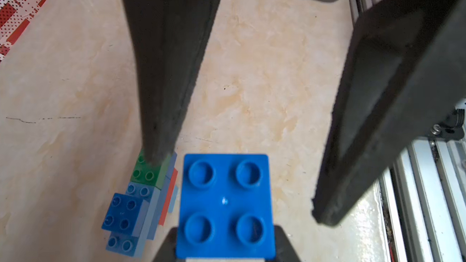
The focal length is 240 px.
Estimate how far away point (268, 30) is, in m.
0.460
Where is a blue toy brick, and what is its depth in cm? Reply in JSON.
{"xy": [226, 206], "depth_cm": 8.2}
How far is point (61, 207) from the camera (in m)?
0.340
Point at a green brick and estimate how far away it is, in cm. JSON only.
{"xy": [147, 174], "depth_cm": 26.6}
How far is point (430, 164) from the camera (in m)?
0.308
